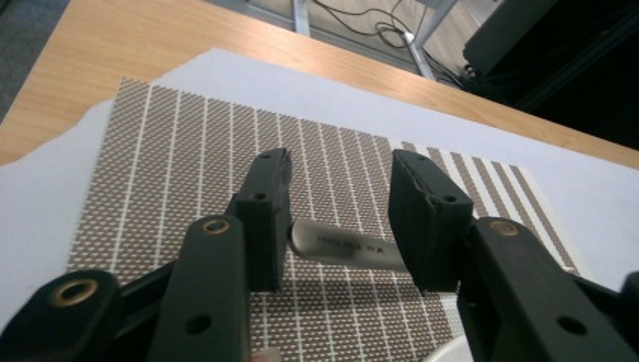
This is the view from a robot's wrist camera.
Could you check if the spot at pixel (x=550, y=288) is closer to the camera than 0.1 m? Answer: yes
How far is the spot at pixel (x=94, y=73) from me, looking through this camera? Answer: 0.171 m
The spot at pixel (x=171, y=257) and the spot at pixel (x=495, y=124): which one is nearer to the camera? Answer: the spot at pixel (x=171, y=257)
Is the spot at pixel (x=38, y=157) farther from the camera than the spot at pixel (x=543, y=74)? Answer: no
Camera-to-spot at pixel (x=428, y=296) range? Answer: 0.156 m
